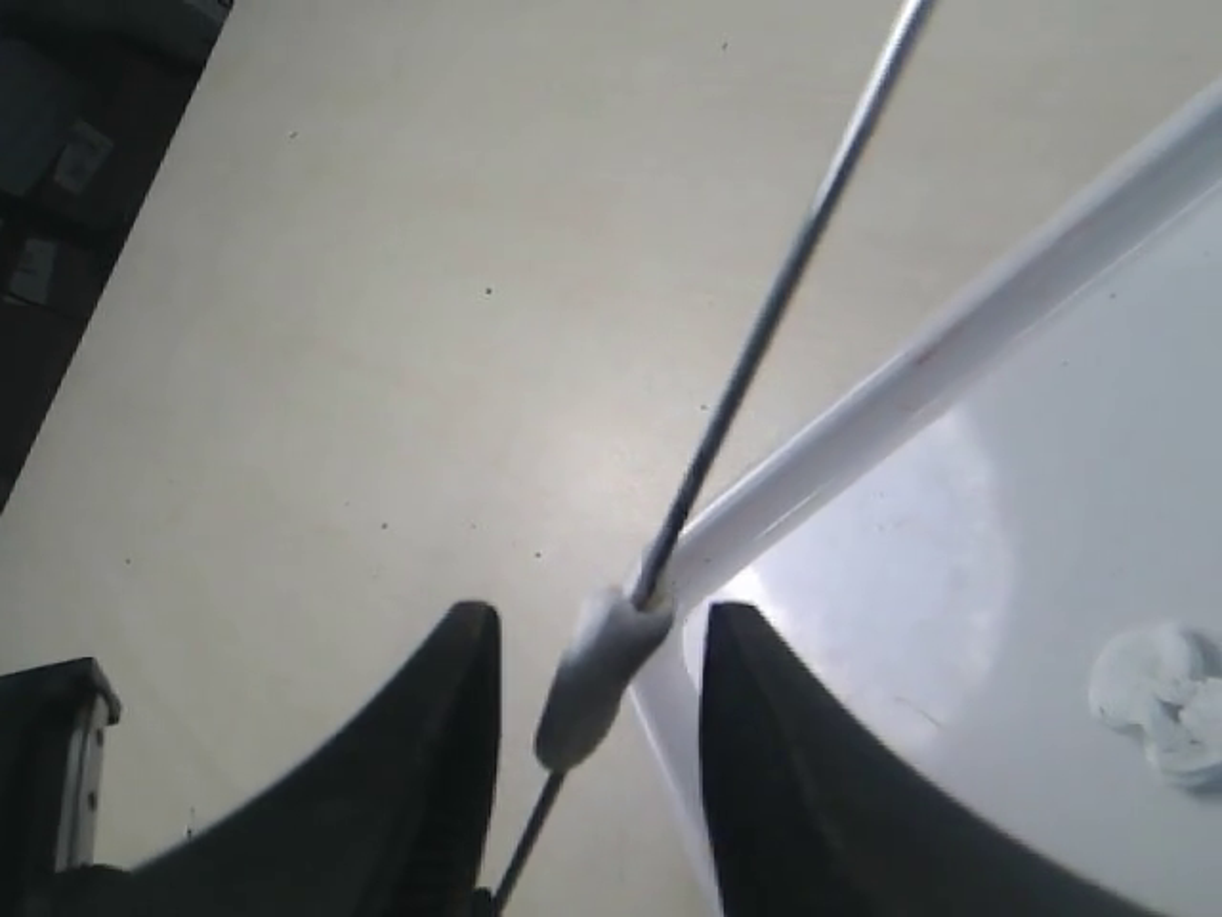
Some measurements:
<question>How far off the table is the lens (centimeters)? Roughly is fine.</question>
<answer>The camera is at 23 cm.</answer>
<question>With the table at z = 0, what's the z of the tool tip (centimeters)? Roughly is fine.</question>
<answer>The drop is 13 cm.</answer>
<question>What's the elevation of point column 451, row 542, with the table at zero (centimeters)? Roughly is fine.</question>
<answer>Its height is 0 cm.</answer>
